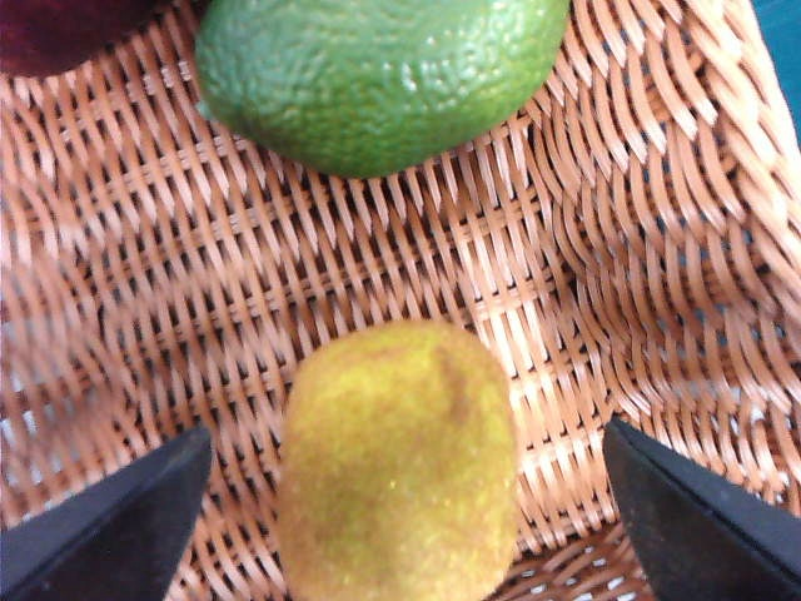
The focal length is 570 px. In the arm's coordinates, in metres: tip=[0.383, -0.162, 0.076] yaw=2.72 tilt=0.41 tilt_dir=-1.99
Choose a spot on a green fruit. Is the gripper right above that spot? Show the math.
Green fruit: at (374, 75)
Going straight down, the gripper lands at: (414, 437)
Gap right in the image ≈ -0.007 m
Gap up in the image ≈ 0.074 m
Image right, in the arm's axes = (cos(yaw), sin(yaw)) = (cos(2.72), sin(2.72)) = (-0.912, 0.409)
Image up, in the arm's axes = (-sin(yaw), cos(yaw)) = (-0.409, -0.912)
Move = gap right · image right + gap up · image up = -0.007 · (-0.912, 0.409) + 0.074 · (-0.409, -0.912) = (-0.024, -0.070) m
New position = tip + move = (0.383, -0.162) + (-0.024, -0.070) = (0.359, -0.232) m
Distance to move = √((-0.024)² + (-0.070)²) = 0.074 m
Lined up (within 0.02 m)? 0.074 ≥ 0.02, so no
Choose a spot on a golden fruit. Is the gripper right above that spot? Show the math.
Golden fruit: at (397, 462)
Going straight down, the gripper lands at: (414, 437)
Gap right in the image ≈ -0.003 m
Gap up in the image ≈ -0.003 m
Image right, in the arm's axes = (cos(yaw), sin(yaw)) = (cos(2.72), sin(2.72)) = (-0.912, 0.409)
Image up, in the arm's axes = (-sin(yaw), cos(yaw)) = (-0.409, -0.912)
Move = gap right · image right + gap up · image up = -0.003 · (-0.912, 0.409) + (-0.003) · (-0.409, -0.912) = (0.004, 0.002) m
New position = tip + move = (0.383, -0.162) + (0.004, 0.002) = (0.387, -0.160) m
Distance to move = √(0.004² + 0.002²) = 0.004 m
Lined up (within 0.02 m)? 0.004 < 0.02, so yes
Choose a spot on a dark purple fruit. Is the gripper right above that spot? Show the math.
Dark purple fruit: at (64, 25)
Going straight down, the gripper lands at: (414, 437)
Gap right in the image ≈ -0.076 m
Gap up in the image ≈ 0.091 m
Image right, in the arm's axes = (cos(yaw), sin(yaw)) = (cos(2.72), sin(2.72)) = (-0.912, 0.409)
Image up, in the arm's axes = (-sin(yaw), cos(yaw)) = (-0.409, -0.912)
Move = gap right · image right + gap up · image up = -0.076 · (-0.912, 0.409) + 0.091 · (-0.409, -0.912) = (0.032, -0.114) m
New position = tip + move = (0.383, -0.162) + (0.032, -0.114) = (0.415, -0.276) m
Distance to move = √(0.032² + (-0.114)²) = 0.118 m
Lined up (within 0.02 m)? 0.118 ≥ 0.02, so no
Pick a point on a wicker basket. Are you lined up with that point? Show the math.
Wicker basket: at (701, 249)
Going straight down, the gripper lands at: (414, 437)
Gap right in the image ≈ 0.063 m
Gap up in the image ≈ 0.040 m
Image right, in the arm's axes = (cos(yaw), sin(yaw)) = (cos(2.72), sin(2.72)) = (-0.912, 0.409)
Image up, in the arm's axes = (-sin(yaw), cos(yaw)) = (-0.409, -0.912)
Move = gap right · image right + gap up · image up = 0.063 · (-0.912, 0.409) + 0.040 · (-0.409, -0.912) = (-0.074, -0.011) m
New position = tip + move = (0.383, -0.162) + (-0.074, -0.011) = (0.309, -0.173) m
Distance to move = √((-0.074)² + (-0.011)²) = 0.075 m
Lined up (within 0.02 m)? 0.075 ≥ 0.02, so no
